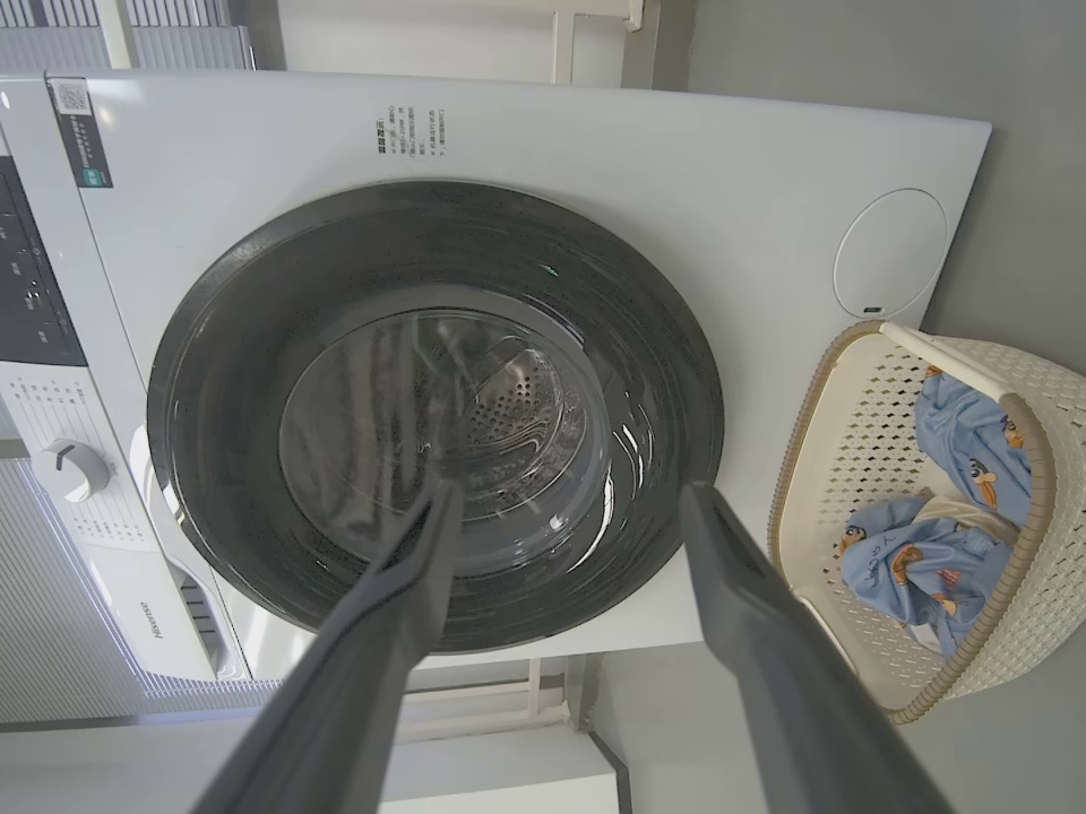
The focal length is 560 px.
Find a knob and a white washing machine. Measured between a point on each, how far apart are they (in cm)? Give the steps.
Knob: pixel (70, 467), depth ≈ 44.1 cm
White washing machine: pixel (326, 284), depth ≈ 37.6 cm
Offset across the image ≈ 27.1 cm
Depth offset = 44.1 - 37.6 = 6.5 cm
Distance = sqrt(offset across the image^2 + depth offset^2) = sqrt(27.1^2 + 6.5^2) = 27.9 cm
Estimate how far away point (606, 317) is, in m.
0.418
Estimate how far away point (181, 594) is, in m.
0.526
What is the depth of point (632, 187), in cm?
40.9
